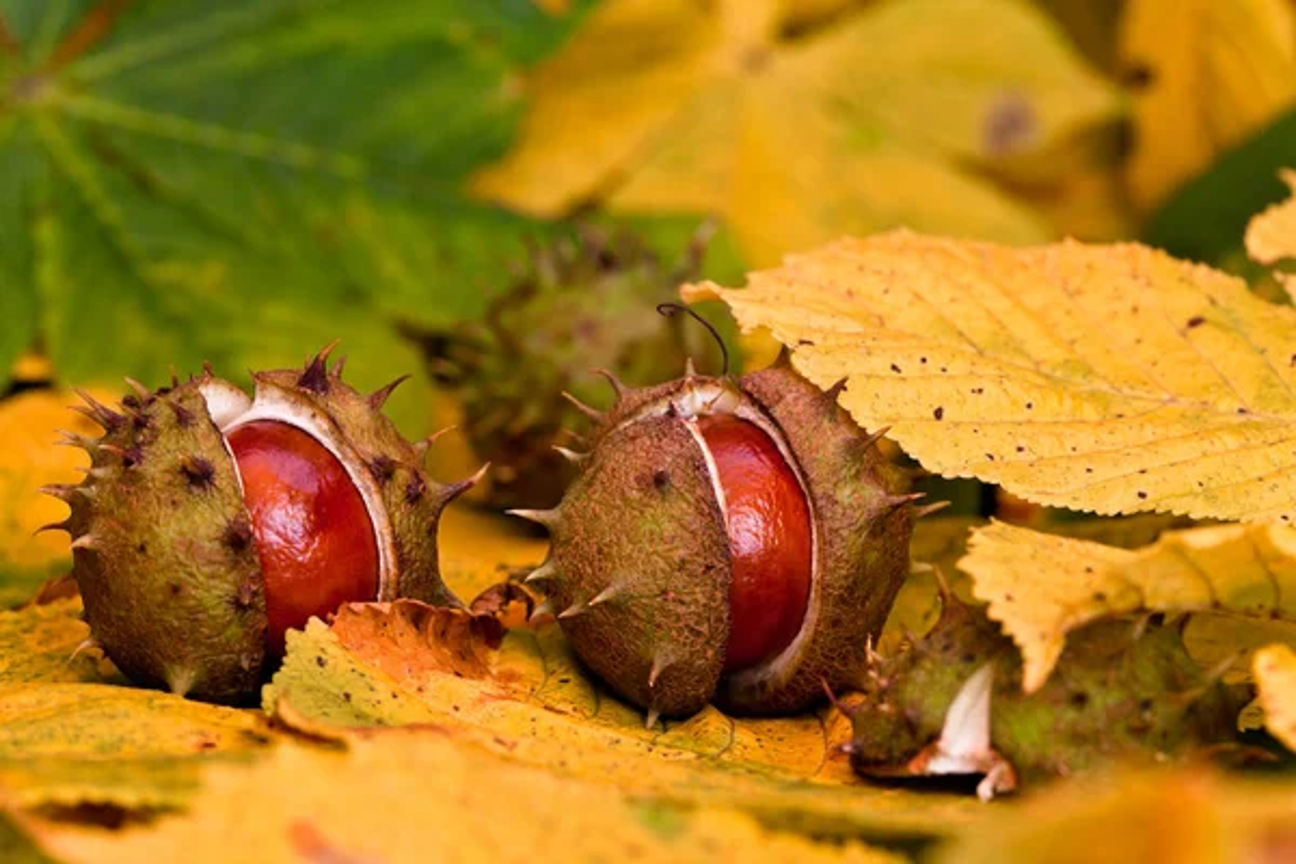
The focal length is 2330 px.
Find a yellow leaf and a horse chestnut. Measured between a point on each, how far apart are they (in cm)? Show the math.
Yellow leaf: pixel (582, 720), depth ≈ 30.2 cm
Horse chestnut: pixel (245, 523), depth ≈ 29.7 cm
Offset across the image ≈ 5.0 cm
Depth offset = 30.2 - 29.7 = 0.5 cm
Straight-line distance = √(offset across the image² + depth offset²) = √(5.0² + 0.5²) = 5.0 cm
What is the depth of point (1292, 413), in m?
0.318
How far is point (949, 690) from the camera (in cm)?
27.8
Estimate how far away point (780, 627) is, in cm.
30.7
